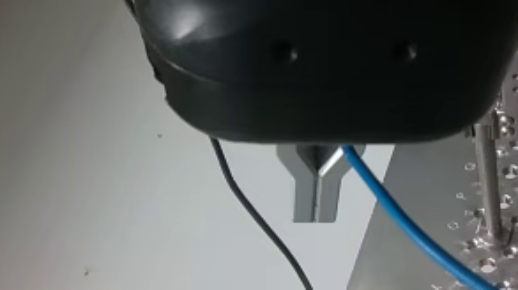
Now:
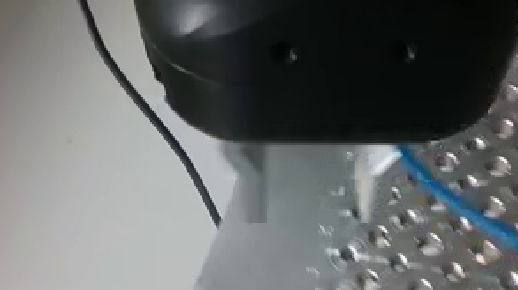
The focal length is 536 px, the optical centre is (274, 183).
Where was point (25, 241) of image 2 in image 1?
[124, 229]
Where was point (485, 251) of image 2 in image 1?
out of view
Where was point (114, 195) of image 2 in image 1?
[201, 189]
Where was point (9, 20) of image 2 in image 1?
[100, 10]
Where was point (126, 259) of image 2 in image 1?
[214, 251]
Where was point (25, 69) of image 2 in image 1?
[117, 62]
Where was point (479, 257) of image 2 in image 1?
out of view
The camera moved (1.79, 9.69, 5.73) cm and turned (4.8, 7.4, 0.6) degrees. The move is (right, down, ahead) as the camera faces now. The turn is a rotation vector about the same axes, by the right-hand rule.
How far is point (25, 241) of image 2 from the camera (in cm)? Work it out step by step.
Match in image 1: (124, 229)
Lens distortion: small
With the camera's turn undone = (124, 229) rotated by (-4.8, -7.4, -0.6) degrees = (45, 280)
Disparity in y = 280 - 241 = 39 px
Pixels from centre = 280 - 183 = 97 px
Depth = (focal length · move down - pixels from centre · move ahead) / disparity = (536 · 9.69 - 97 · 5.73) / 39 = (5193.84 - 555.81) / 39 = 4638.03 / 39 = 118.9 cm
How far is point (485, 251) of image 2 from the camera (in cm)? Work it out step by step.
Match in image 1: out of view, so can't triangulate
Depth ≈ 20.4 cm
